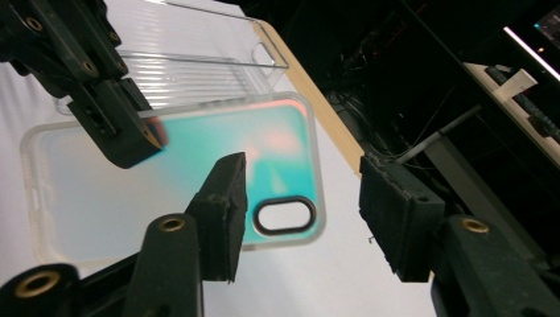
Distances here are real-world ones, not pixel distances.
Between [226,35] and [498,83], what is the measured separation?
1.197 meters

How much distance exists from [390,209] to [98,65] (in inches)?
5.89

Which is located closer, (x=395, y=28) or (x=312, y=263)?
(x=312, y=263)

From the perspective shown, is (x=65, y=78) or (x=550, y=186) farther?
(x=550, y=186)

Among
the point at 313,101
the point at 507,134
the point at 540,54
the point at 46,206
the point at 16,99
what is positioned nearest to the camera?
the point at 46,206

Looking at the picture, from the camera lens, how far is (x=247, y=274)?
26.8 cm

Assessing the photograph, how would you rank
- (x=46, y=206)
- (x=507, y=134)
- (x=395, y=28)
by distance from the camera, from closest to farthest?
(x=46, y=206), (x=507, y=134), (x=395, y=28)

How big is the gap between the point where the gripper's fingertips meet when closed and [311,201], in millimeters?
36

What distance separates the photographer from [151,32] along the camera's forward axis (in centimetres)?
38.9

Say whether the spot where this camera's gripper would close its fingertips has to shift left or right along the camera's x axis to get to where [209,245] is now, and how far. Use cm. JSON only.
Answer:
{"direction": "left", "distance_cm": 2.7}

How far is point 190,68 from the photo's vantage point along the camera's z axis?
0.388 meters

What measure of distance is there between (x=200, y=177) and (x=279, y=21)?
5.023 ft

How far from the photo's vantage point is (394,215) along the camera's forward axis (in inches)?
3.09

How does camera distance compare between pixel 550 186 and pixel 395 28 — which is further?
pixel 395 28

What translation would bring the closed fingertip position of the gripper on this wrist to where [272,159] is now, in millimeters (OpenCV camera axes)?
(-12, -6, 33)

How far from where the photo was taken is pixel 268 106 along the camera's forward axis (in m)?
0.145

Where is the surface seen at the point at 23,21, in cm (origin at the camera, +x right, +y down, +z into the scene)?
(-9.8, -5.2, 10.9)

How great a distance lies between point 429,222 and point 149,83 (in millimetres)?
341

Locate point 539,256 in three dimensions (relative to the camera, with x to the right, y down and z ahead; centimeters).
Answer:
(117.6, 44.7, 129.0)

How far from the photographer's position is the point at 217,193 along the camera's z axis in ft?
0.248

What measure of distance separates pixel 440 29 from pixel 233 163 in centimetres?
179.6

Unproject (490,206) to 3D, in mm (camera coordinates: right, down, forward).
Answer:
(1044, 240, 1406)

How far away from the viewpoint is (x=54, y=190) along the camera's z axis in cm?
14.8

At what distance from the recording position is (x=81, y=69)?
11.9 centimetres

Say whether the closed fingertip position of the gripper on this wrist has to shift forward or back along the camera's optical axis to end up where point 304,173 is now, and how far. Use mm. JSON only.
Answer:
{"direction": "forward", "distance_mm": 33}

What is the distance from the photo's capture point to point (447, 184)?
1900 millimetres

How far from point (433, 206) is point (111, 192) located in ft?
0.488
